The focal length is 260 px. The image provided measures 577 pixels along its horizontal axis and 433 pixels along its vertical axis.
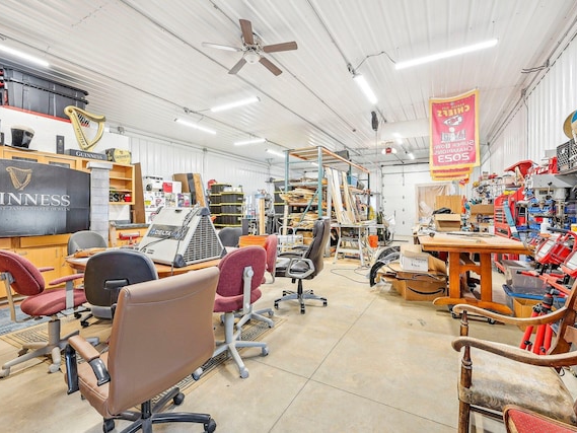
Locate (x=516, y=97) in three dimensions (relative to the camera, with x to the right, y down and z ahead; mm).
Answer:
(5256, -2729, 5819)

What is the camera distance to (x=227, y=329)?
2335 millimetres

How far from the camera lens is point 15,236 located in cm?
385

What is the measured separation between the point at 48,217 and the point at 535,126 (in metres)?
8.25

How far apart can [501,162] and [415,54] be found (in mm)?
4916

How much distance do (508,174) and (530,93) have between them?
168 centimetres

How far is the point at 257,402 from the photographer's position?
1.80 m

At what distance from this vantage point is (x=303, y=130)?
28.8 feet

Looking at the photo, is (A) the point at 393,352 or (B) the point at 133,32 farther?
(B) the point at 133,32

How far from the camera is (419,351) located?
2373 millimetres

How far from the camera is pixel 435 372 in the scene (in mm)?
2061

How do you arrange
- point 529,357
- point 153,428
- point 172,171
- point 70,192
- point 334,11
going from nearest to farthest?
point 529,357
point 153,428
point 334,11
point 70,192
point 172,171

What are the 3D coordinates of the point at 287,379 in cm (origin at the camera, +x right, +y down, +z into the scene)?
(0, 127, 204)

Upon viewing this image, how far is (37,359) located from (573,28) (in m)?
7.24

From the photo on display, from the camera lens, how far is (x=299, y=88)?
588 cm

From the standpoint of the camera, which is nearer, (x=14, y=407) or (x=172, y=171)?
(x=14, y=407)

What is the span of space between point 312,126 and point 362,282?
5.56m

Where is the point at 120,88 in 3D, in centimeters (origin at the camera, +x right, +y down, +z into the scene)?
(-369, -281, 587)

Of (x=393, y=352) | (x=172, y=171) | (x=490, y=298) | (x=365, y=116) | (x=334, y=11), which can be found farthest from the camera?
(x=172, y=171)

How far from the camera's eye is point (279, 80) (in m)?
5.54

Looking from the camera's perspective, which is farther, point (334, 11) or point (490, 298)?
point (334, 11)

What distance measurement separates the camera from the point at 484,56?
4494 mm

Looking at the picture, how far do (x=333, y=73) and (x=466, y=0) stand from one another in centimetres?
239
